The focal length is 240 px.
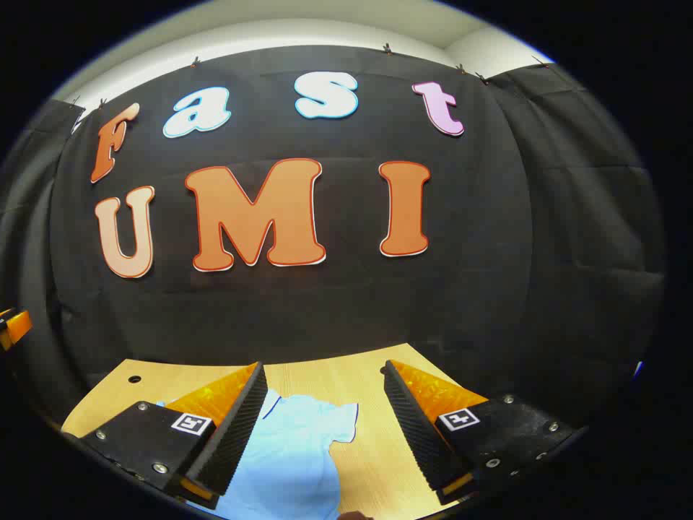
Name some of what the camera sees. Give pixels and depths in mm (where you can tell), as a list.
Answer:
- shirt [289, 455]
- black cloth wall [317, 302]: 632 mm
- wooden table [375, 382]: 537 mm

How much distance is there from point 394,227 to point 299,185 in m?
0.292

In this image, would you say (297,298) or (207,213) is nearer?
(207,213)

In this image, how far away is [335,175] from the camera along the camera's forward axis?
0.568m

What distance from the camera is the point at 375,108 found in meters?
0.566

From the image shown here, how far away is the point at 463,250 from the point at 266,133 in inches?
29.28

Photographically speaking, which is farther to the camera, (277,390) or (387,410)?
(277,390)

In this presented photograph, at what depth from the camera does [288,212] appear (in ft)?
1.798

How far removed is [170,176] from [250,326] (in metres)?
0.529

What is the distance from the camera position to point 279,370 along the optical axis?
0.618 m

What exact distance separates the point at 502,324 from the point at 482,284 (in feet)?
0.564

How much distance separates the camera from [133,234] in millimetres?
438

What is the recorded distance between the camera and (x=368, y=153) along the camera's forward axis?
22.98 inches

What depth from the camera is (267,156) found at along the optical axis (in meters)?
0.507

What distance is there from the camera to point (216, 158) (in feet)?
1.536

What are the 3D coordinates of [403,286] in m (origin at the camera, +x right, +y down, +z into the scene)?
(0.177, 0.091, 0.699)

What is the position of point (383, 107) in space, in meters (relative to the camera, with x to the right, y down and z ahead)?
(0.135, -0.542, 0.573)

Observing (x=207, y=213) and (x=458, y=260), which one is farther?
(x=458, y=260)
